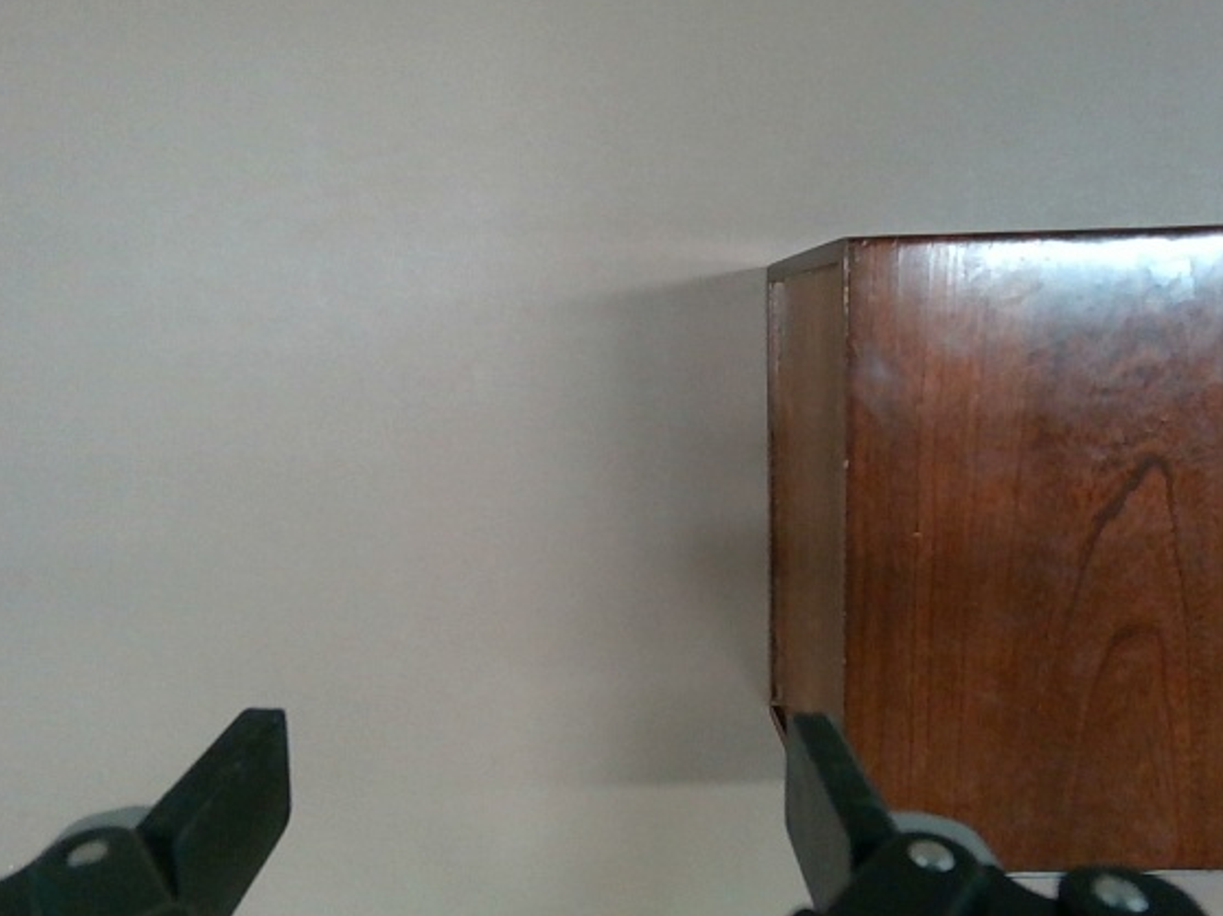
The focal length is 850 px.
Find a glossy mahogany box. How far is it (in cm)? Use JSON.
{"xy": [1029, 426], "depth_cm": 42.6}
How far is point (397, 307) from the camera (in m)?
0.632
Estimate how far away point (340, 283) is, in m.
0.631
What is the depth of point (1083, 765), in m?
0.447
